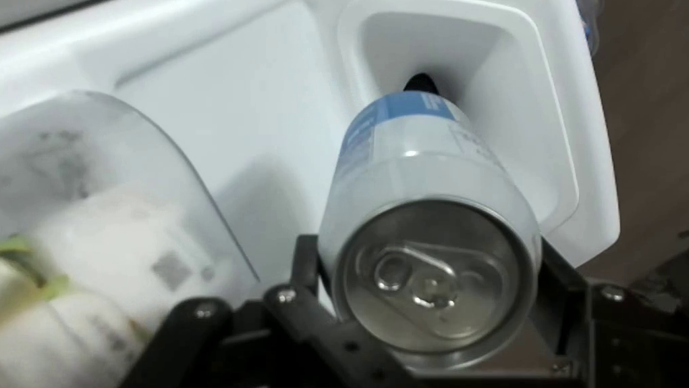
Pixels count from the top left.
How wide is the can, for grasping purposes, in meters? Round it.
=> A grasp on the can requires a jaw opening of about 0.06 meters.
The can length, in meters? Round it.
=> Tip to tip, the can measures about 0.09 meters.
